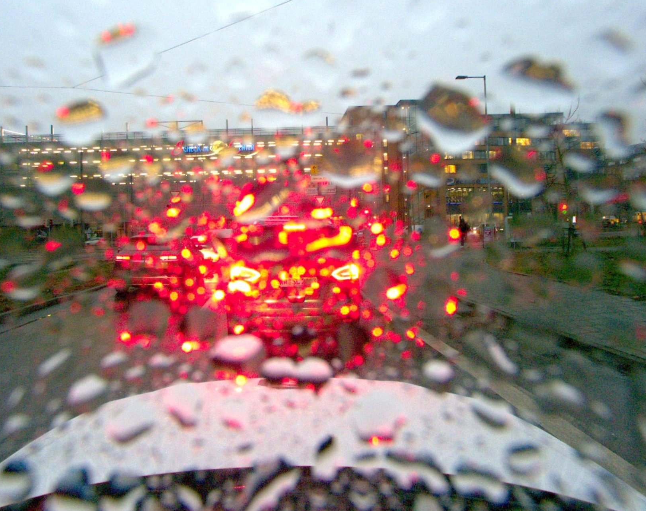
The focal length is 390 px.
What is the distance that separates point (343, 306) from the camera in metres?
4.88

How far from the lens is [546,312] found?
23.0ft

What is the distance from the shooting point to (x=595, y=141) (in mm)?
14551

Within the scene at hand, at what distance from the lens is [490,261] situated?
15.0 meters

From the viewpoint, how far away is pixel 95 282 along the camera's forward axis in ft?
36.2

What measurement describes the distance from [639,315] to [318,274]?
17.1 feet

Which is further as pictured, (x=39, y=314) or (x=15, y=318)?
(x=39, y=314)

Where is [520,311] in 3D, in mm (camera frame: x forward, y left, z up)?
(7222, -3375, -932)

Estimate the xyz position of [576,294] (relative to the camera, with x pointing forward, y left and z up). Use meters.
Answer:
(8.34, -4.96, -0.72)

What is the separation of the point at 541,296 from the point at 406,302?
2550mm

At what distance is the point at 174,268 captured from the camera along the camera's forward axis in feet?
32.0

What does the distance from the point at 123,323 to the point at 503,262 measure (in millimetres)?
12568

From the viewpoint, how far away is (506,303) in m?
7.82

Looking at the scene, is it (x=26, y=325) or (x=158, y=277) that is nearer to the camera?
(x=26, y=325)

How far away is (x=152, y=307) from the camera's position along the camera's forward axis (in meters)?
9.54

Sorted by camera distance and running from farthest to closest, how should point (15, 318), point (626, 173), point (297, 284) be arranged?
point (626, 173), point (15, 318), point (297, 284)

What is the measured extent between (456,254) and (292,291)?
14.8 metres

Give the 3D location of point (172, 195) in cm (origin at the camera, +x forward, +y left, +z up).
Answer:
(2471, 1018, 401)

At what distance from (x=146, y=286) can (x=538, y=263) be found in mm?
12537

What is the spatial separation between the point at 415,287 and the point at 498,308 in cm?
284

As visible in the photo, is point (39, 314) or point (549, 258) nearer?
point (39, 314)

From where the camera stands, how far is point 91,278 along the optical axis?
39.4ft

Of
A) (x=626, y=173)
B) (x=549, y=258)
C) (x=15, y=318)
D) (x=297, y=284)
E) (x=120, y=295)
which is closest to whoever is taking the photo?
(x=297, y=284)
